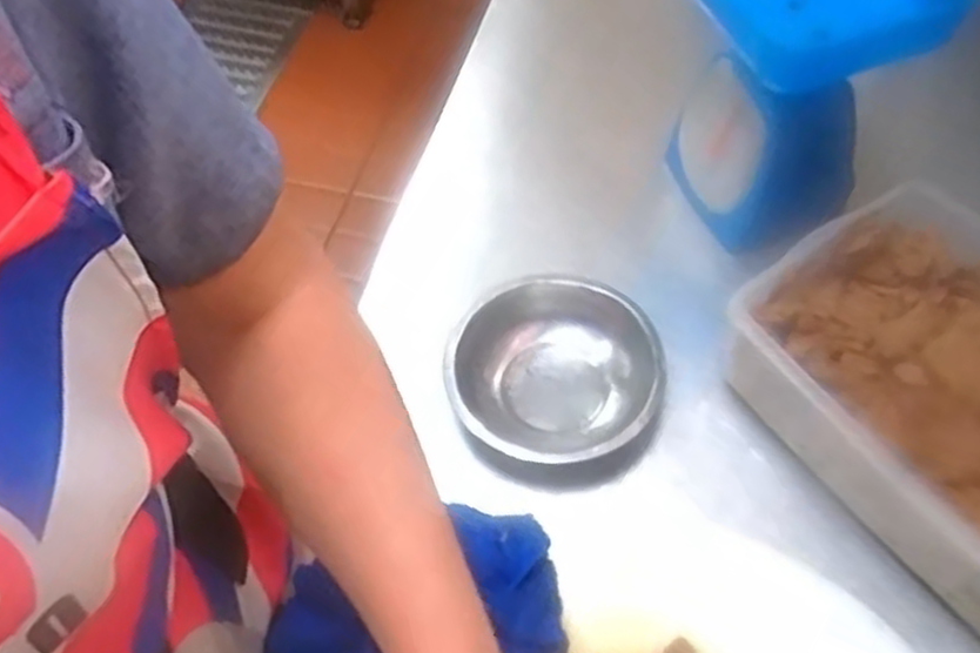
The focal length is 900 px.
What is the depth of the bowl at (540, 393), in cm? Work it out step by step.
Endpoints: (443, 380), (667, 380)
True size ~ 14.9 cm
Size in pixels = 667 - 443 = 224 px
Distance = focal length * true size / size in pixels = 900 * 14.9 / 224 = 59.9 cm
